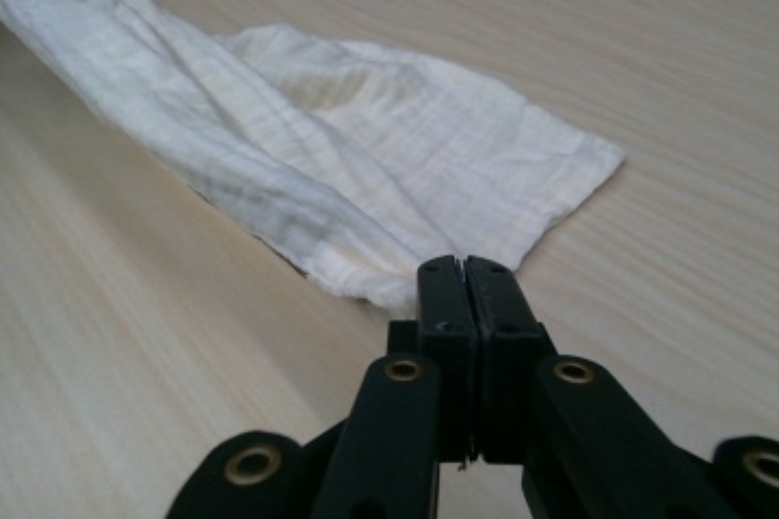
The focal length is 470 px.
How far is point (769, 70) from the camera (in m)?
0.264
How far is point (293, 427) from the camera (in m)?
0.158
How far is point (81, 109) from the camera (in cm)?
26.0
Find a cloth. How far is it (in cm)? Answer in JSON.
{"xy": [392, 197], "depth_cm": 19.0}
